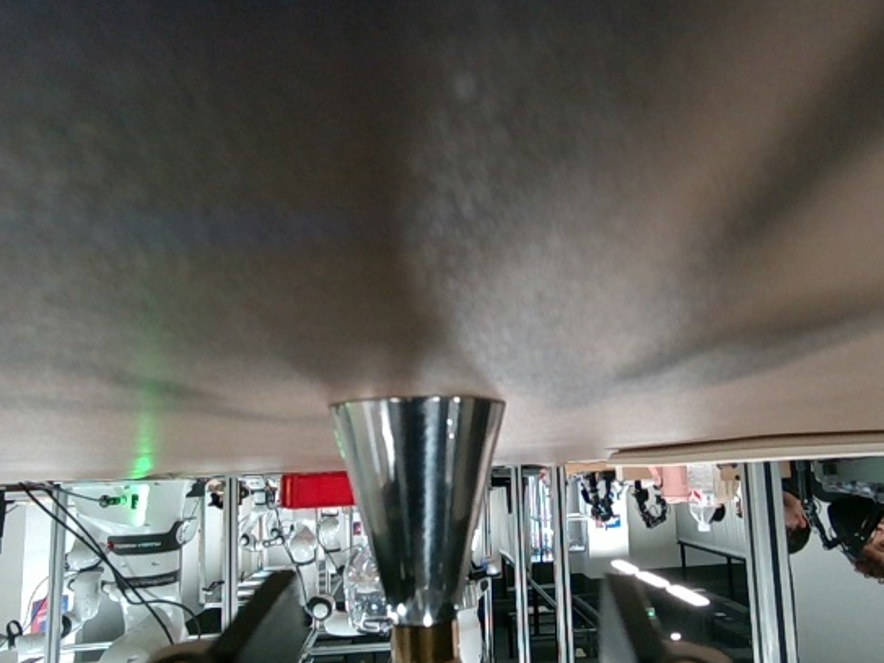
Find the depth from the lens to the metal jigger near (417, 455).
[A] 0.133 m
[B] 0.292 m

A

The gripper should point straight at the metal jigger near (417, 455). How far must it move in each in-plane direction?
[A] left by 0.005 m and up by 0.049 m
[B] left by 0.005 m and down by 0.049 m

A

